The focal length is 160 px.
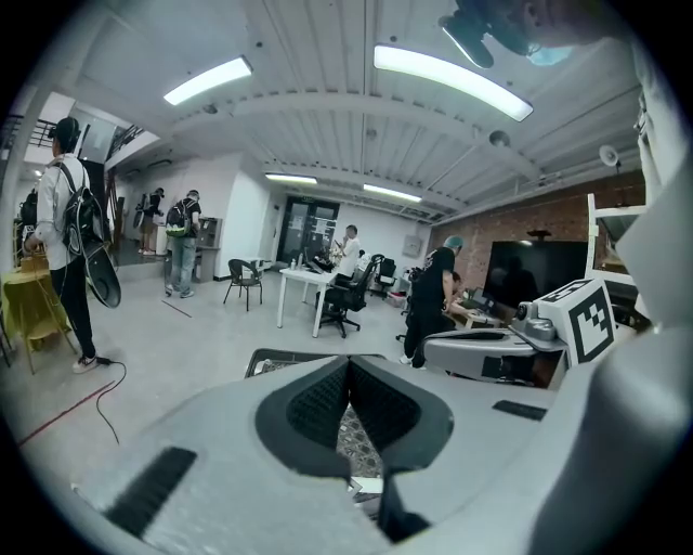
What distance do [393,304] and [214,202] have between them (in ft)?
15.98

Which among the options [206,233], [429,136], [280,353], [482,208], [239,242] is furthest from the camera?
[239,242]

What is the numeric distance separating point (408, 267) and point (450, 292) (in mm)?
3617

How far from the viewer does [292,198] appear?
190.58 inches

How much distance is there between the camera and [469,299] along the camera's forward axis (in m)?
2.17

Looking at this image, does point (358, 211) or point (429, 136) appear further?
point (358, 211)

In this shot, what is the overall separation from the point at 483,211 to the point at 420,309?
8.779 feet

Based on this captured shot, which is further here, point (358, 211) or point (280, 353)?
point (358, 211)

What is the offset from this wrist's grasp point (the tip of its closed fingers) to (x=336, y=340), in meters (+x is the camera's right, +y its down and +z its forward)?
(-0.148, 0.767, 1.910)

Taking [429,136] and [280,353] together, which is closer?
[280,353]

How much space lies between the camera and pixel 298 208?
15.950 ft

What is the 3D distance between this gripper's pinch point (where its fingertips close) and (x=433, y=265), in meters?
1.58

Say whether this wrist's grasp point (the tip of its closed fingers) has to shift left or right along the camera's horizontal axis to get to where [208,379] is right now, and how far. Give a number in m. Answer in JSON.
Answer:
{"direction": "left", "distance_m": 1.085}

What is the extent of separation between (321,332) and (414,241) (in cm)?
393.3

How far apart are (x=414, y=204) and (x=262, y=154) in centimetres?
385.8

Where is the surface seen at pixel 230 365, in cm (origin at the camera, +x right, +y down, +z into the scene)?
(-102.0, 77.5, 114.8)

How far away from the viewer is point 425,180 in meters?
2.87

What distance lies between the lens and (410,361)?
1.76 metres

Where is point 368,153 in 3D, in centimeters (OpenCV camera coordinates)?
(37.5, -215.4, 244.3)

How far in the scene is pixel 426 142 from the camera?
179.5 cm

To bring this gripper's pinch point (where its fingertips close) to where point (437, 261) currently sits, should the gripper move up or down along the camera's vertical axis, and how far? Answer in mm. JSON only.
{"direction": "up", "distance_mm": 198}

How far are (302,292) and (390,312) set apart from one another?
2052 mm

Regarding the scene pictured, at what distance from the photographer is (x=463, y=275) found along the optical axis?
289.7cm

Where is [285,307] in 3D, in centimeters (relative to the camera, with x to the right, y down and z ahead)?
(-104.5, 51.2, 265.2)

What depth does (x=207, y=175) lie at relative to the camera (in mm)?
2605

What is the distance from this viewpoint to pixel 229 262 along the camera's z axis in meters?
2.10

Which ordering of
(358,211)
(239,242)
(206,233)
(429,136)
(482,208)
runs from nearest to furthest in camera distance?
(429,136) → (482,208) → (206,233) → (239,242) → (358,211)
